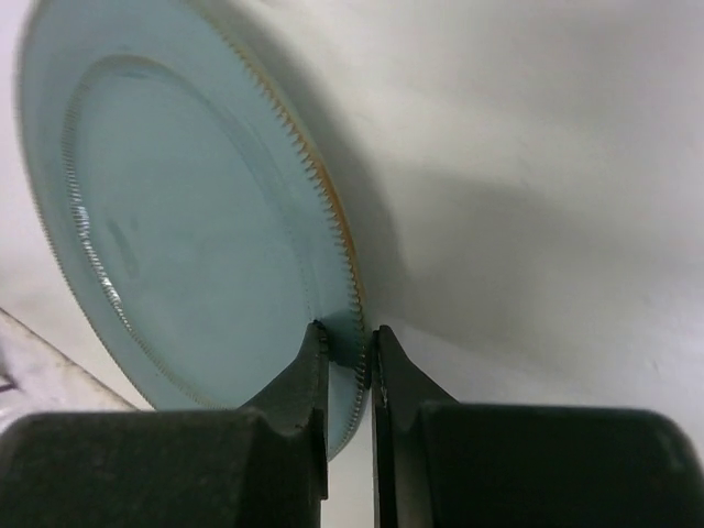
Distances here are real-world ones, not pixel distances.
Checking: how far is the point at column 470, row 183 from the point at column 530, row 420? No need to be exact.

4 in

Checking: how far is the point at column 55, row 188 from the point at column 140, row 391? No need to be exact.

5 in

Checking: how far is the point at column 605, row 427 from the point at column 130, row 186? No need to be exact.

8 in

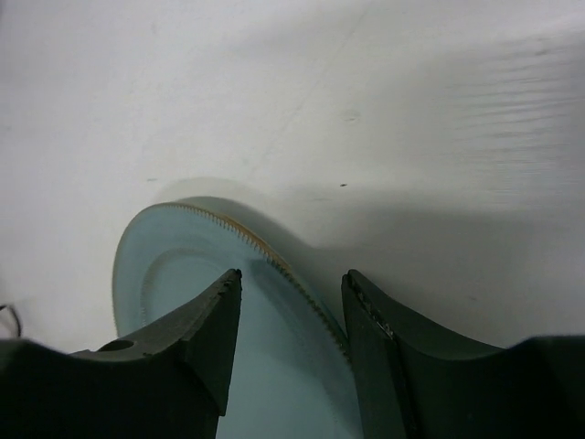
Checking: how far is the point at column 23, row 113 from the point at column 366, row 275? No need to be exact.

14 in

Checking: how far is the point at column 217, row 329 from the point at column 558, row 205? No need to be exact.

4 in

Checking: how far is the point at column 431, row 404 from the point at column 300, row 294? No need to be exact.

4 in

